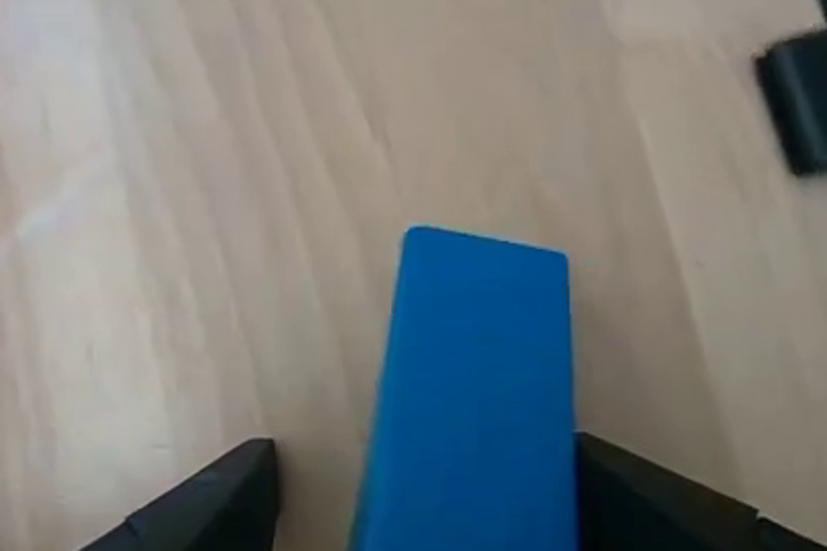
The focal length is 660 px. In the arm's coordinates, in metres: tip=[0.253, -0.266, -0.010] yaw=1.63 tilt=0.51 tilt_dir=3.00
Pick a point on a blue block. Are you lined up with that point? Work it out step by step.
Blue block: pixel (471, 420)
Going straight down, the gripper lands at: (408, 476)
Error right in the image ≈ 0.004 m
Error up in the image ≈ 0.008 m
Image right, in the arm's axes = (cos(yaw), sin(yaw)) = (cos(1.63), sin(1.63)) = (-0.059, 0.998)
Image up, in the arm's axes = (-sin(yaw), cos(yaw)) = (-0.998, -0.059)
Move = error right × image right + error up × image up = 0.004 × (-0.059, 0.998) + 0.008 × (-0.998, -0.059) = (-0.008, 0.004) m
Goal = tip + move = (0.253, -0.266) + (-0.008, 0.004) = (0.245, -0.262) m
Length of the move = √((-0.008)² + 0.004²) = 0.009 m
Lined up (within 0.02 m)? 0.009 < 0.02, so yes
